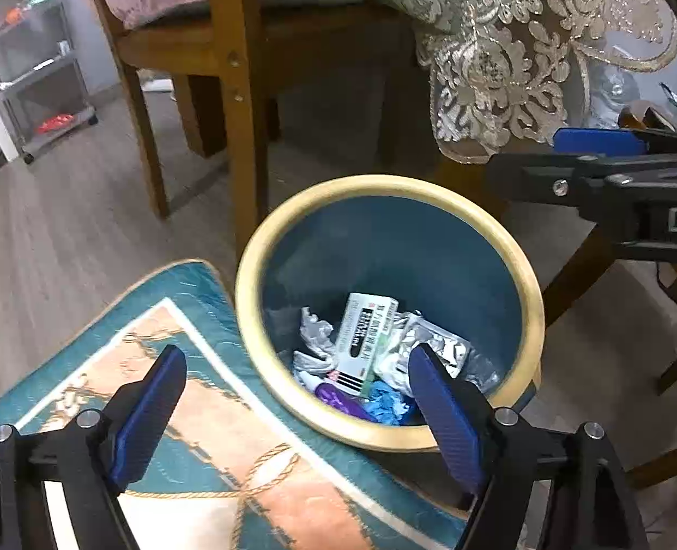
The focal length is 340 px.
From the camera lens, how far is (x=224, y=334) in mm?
250

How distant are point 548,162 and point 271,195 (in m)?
0.668

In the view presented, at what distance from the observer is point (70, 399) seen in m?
0.200

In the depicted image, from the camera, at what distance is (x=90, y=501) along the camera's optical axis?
0.138 ft

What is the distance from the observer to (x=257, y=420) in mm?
215

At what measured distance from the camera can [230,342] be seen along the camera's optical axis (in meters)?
0.247

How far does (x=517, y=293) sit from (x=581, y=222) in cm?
71.9

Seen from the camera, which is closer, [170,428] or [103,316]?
[170,428]

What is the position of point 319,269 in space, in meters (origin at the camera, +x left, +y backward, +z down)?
(0.022, -0.389, -0.006)

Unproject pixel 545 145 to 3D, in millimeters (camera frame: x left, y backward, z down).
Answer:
(-210, -269, -123)

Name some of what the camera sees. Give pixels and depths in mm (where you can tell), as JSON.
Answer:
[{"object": "wooden chair", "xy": [242, 126], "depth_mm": 325}, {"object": "lace tablecloth", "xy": [509, 44]}, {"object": "silver foil packet", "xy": [443, 344], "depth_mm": 379}, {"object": "white box", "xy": [364, 333], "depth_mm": 416}]

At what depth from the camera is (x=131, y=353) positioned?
0.232 m

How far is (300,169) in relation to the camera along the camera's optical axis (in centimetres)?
78.0

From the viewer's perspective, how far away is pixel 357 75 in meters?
1.198

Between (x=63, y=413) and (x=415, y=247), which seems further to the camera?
(x=415, y=247)

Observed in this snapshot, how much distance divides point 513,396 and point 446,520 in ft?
0.329

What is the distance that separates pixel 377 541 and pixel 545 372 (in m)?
0.473

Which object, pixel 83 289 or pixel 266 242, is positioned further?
pixel 83 289
